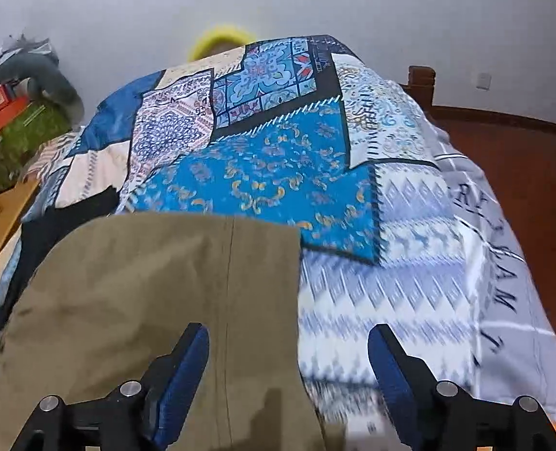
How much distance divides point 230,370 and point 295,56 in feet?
1.579

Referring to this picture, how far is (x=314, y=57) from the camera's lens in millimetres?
439

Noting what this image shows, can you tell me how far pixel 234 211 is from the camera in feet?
0.913

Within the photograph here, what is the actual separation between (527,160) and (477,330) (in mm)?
1466

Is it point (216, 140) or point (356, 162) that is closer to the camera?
point (356, 162)

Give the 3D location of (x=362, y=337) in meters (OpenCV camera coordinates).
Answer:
(0.069, 0.090, 0.222)

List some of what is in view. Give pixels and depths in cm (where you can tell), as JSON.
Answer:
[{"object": "green bag", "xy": [15, 134]}, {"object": "pants", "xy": [140, 303], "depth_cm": 18.4}, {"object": "quilt", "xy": [286, 177], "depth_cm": 31.2}]

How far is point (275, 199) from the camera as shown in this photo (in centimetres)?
29.2

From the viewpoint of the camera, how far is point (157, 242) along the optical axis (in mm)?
231

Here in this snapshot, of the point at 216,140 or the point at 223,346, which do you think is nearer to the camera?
the point at 223,346

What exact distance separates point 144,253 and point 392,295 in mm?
212

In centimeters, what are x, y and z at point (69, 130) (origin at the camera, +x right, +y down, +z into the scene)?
(-123.6, -60.5, 140.4)

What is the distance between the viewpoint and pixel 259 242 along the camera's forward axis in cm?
25.7

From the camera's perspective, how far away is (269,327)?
222 mm

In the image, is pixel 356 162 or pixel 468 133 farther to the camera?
pixel 468 133

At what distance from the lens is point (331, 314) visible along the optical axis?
0.243 m

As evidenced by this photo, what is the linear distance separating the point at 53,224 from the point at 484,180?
67.6 centimetres

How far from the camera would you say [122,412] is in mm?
58
